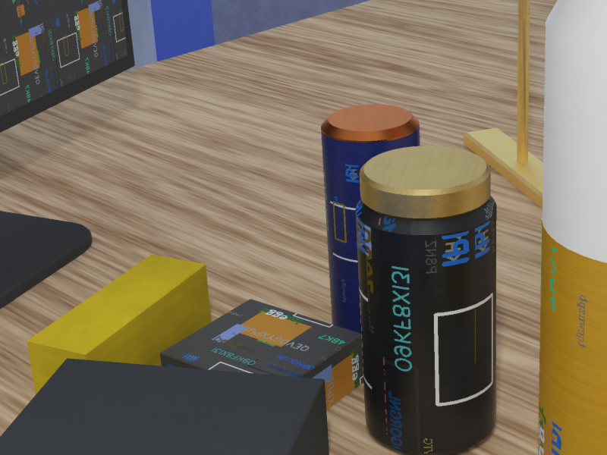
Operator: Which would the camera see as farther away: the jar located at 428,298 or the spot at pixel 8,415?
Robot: The spot at pixel 8,415 sits farther back.
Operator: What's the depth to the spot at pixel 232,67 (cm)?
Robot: 125.7 cm.
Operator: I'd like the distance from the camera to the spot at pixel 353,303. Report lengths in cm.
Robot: I'd estimate 69.3 cm.
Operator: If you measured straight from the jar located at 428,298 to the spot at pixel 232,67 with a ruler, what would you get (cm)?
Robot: I'd say 72.4 cm.
